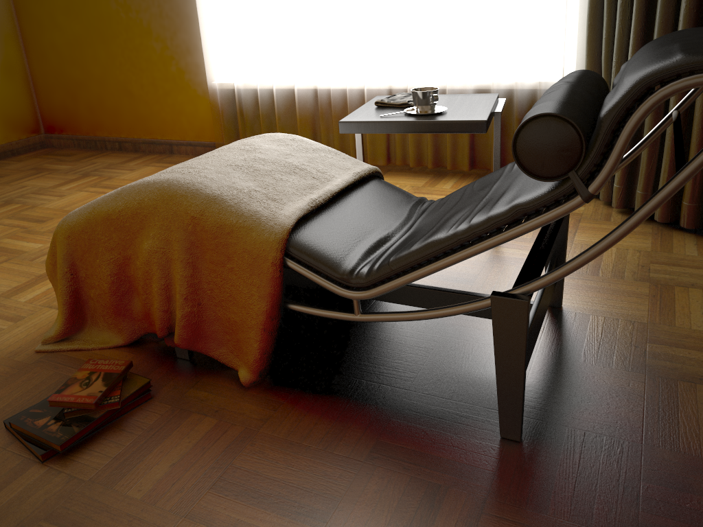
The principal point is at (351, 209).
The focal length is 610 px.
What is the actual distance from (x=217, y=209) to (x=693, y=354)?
49.4 inches

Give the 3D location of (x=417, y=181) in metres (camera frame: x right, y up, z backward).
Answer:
(0.34, 0.14, -3.10)

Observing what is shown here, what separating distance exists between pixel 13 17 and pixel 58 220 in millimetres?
2193

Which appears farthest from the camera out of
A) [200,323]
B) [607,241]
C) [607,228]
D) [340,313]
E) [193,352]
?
[607,228]

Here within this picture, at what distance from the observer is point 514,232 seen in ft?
3.82

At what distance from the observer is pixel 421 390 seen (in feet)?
4.87

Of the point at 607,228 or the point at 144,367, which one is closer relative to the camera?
the point at 144,367

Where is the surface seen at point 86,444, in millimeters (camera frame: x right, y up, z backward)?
(-603, -537, -1378)

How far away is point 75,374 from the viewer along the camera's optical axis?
4.96 feet

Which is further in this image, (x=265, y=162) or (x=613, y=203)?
(x=613, y=203)

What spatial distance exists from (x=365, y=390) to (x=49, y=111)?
3903mm

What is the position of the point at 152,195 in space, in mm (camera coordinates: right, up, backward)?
(-505, 33, -1542)

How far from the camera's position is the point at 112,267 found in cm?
169

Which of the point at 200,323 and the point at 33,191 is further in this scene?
the point at 33,191

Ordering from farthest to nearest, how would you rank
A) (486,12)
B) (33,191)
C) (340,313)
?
(33,191), (486,12), (340,313)

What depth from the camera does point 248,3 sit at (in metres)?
3.31

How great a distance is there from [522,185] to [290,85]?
233cm

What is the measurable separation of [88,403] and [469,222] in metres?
0.96

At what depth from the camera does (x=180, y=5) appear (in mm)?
3644

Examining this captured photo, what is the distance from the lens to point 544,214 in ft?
3.72

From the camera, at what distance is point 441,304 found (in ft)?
5.34

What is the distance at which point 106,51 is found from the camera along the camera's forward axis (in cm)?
402

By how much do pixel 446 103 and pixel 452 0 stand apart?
33.7 inches
